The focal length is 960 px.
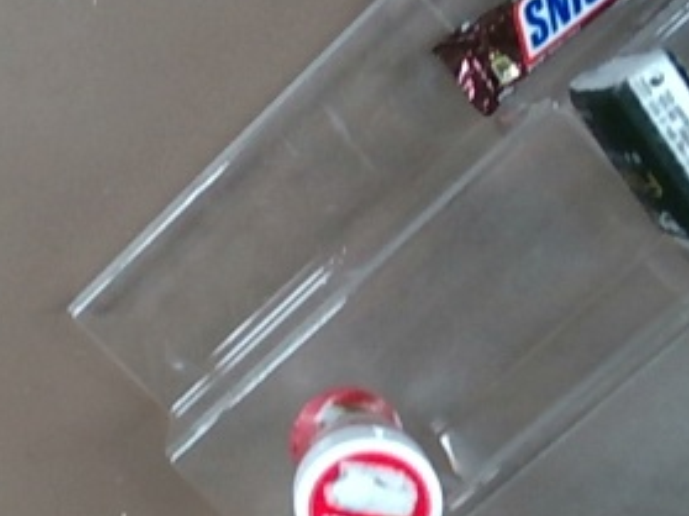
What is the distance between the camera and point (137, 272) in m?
0.50

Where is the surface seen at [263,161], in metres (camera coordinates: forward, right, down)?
(0.504, -0.044, -0.049)

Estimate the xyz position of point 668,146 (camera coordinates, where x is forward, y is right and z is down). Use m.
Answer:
(0.375, 0.116, -0.039)

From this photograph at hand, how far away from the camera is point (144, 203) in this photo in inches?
19.69

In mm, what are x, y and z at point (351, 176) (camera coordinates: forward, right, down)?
(509, 2, -41)

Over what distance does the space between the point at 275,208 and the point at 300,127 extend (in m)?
0.04

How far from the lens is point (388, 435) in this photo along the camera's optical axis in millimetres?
355

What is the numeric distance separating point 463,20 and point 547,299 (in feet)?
0.49

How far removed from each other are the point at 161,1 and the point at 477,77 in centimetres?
16.2

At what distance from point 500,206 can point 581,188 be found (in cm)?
4.2

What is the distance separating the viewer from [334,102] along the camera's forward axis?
0.51 metres

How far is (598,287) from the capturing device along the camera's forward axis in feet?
1.73

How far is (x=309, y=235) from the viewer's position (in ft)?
1.68

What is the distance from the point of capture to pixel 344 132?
506 mm

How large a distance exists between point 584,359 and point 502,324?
0.04 metres

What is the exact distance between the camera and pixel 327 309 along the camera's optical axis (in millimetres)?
512

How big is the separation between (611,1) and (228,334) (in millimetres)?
243

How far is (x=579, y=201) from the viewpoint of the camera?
521mm
